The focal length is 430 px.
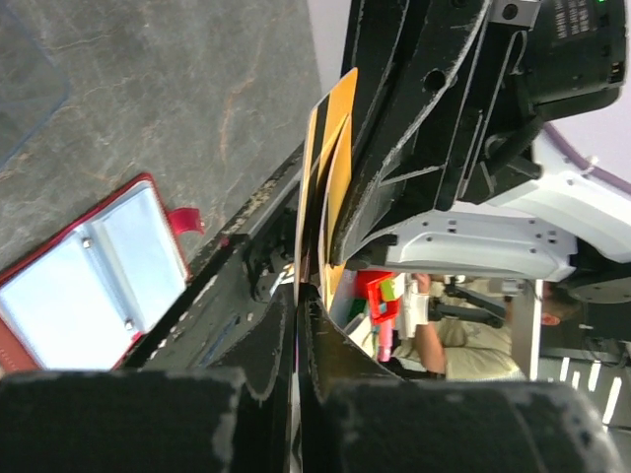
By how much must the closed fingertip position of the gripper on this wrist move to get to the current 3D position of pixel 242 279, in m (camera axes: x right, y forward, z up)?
(-0.075, 0.323, -0.029)

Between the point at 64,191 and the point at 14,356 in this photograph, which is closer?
the point at 14,356

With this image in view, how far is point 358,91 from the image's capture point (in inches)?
6.91

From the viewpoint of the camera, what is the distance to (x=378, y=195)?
174mm

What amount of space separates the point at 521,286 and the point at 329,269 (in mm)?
1091

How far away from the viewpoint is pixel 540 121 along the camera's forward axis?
0.907 ft

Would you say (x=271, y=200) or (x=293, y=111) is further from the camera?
(x=293, y=111)

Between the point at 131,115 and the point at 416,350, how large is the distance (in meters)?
1.534

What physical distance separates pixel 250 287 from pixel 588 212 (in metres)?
0.335

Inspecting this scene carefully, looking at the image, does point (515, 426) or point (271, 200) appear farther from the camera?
point (271, 200)

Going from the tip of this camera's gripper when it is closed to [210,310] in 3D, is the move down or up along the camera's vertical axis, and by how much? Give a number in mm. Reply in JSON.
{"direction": "down", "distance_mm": 54}

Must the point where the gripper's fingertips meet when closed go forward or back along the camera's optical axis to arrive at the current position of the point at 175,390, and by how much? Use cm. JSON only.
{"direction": "back", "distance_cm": 11.7}

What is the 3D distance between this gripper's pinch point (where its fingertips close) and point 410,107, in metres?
0.084

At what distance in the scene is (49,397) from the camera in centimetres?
3.1

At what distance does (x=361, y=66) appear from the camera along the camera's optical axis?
0.585 ft

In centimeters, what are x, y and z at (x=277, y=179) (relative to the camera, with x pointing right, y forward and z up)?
(-5.0, 56.1, 7.5)

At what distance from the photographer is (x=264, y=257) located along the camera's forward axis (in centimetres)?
50.5

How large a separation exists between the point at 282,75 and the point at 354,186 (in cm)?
45.6

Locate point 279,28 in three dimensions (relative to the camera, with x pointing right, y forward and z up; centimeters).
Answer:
(-4.7, 55.5, 27.2)

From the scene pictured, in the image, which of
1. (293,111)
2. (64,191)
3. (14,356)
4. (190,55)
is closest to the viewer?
(14,356)

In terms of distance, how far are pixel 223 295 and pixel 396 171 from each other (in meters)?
0.299

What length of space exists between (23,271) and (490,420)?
0.266 m

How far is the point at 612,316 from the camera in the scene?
34.92 inches

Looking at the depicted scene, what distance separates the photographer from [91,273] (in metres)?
0.276

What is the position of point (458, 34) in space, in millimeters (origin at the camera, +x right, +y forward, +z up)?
(56, 167, 78)

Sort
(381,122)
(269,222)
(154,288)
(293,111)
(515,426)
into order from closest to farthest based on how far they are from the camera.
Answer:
(515,426), (381,122), (154,288), (269,222), (293,111)

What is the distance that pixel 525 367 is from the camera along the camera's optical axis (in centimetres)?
106.8
